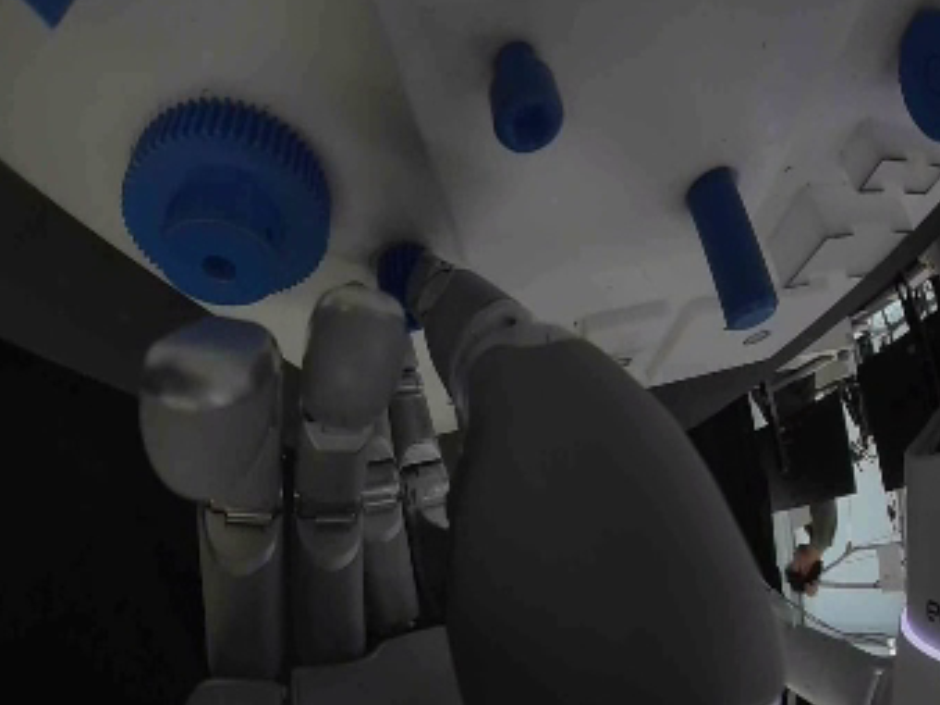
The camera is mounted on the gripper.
Which half of the photo would a careless crop have to discard to lose the longer blue cylinder @ (730, 242), left or right? Right.
If a laser pointer held at the short blue peg put its dot on the longer blue cylinder @ (730, 242), in which direction across the image was it shining, right or left? Right.
If a depth image from this camera shows near things brighter, would the short blue peg appear darker than the longer blue cylinder @ (730, 242)? No.
Would a robot that believes the short blue peg is further left than the blue gear in this view be mistaken? Yes.
Is less or more of the blue gear found on the photo's left half than on its right half? More.
